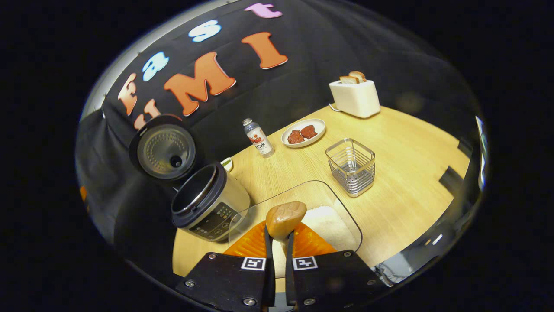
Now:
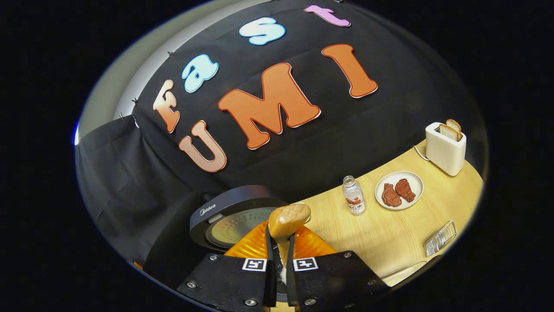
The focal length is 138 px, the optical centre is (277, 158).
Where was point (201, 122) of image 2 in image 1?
[152, 100]
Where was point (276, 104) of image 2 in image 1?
[203, 80]
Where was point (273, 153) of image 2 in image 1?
[203, 117]
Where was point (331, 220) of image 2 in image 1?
[247, 165]
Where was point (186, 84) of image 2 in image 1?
[144, 75]
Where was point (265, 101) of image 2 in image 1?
[196, 79]
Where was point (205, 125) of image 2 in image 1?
[154, 102]
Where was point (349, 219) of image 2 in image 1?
[261, 161]
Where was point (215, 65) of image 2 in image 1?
[167, 59]
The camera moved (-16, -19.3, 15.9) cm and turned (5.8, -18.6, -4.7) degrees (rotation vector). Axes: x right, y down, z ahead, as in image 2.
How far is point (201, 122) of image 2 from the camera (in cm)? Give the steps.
Match in image 1: (152, 100)
Lens distortion: too large to triangulate
Depth by eye ≈ 64.3 cm
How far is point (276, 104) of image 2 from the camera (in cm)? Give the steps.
Match in image 1: (203, 80)
Lens distortion: too large to triangulate
Depth by eye ≈ 54.9 cm
